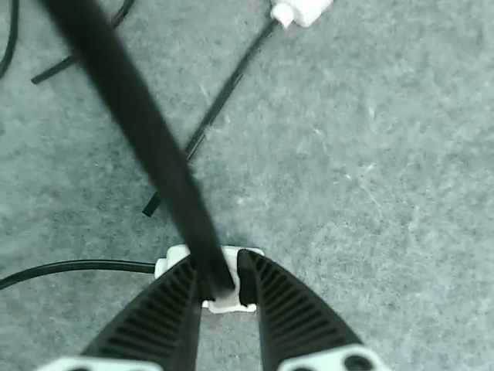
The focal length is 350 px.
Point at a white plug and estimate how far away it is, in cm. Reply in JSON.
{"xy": [304, 11], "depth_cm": 17.9}
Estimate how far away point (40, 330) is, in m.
0.199
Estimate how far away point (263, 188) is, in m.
0.188
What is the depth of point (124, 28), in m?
0.204
